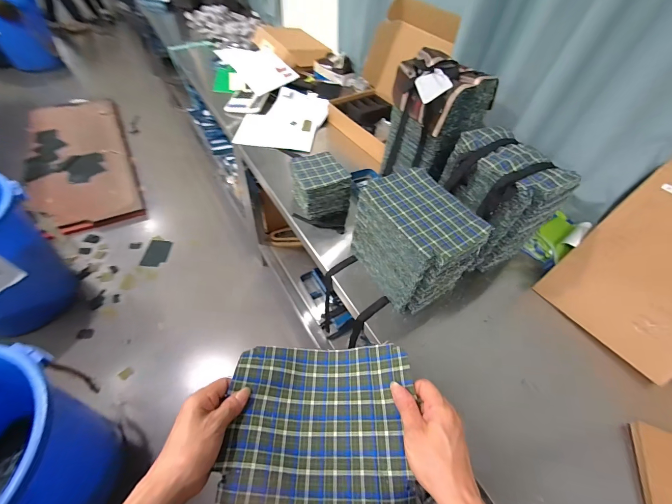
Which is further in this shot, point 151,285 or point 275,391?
point 151,285

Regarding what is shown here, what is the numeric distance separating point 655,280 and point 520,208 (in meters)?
0.383

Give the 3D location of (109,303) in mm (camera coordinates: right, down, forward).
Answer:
(-1216, 274, 1582)

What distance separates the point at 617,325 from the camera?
29.08 inches

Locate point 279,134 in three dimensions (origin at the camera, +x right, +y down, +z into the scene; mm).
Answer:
(-230, -474, 1193)

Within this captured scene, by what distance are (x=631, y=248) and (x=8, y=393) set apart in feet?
6.494

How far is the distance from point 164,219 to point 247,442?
2123 millimetres

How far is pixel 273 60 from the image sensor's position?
1440 millimetres

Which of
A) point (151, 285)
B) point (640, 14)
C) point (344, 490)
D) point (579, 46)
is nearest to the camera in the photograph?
point (344, 490)

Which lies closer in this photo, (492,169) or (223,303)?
(492,169)

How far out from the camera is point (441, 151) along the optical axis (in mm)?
868

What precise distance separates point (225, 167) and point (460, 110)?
1.531 m

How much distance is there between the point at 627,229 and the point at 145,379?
74.28 inches

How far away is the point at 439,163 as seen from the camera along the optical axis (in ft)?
2.952

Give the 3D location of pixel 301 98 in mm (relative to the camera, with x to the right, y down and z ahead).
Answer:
(-150, -673, 1288)

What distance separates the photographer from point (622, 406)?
714mm

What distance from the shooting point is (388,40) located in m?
1.213

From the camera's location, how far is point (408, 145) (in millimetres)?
929

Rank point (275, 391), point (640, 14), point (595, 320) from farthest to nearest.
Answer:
point (595, 320) → point (640, 14) → point (275, 391)

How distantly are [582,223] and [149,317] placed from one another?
6.103 feet

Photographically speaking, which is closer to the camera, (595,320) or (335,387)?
(335,387)

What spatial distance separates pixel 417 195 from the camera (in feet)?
2.288

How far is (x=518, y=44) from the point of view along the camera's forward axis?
834mm
